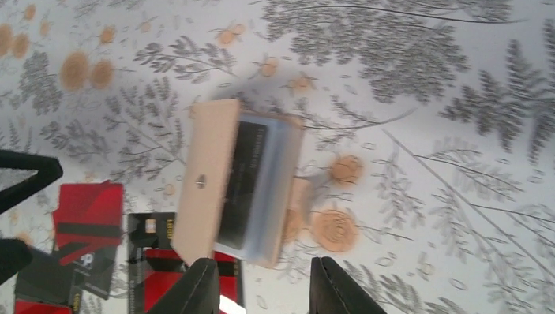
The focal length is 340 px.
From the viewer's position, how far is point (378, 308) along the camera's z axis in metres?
0.064

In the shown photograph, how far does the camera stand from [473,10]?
20.0 centimetres

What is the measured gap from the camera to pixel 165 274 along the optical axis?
0.870 feet

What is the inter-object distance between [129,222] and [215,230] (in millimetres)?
132

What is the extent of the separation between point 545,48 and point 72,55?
0.385m

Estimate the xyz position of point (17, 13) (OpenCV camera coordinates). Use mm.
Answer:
(-304, -168, 378)

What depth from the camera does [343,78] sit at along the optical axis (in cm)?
22.6

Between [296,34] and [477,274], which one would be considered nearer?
[477,274]

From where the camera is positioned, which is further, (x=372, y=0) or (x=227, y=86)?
(x=227, y=86)

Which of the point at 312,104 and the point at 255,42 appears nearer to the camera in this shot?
the point at 312,104

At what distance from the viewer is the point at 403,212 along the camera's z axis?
0.672ft

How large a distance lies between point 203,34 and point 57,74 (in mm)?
183

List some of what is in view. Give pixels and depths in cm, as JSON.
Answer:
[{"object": "card holder", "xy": [237, 180], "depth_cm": 23.0}]

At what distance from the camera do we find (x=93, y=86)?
1.040 ft

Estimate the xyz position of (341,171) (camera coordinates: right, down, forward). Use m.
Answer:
(0.041, 0.009, 0.221)

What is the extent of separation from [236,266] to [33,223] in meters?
0.240

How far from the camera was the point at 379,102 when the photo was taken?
0.706 feet

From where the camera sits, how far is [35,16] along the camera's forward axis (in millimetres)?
365
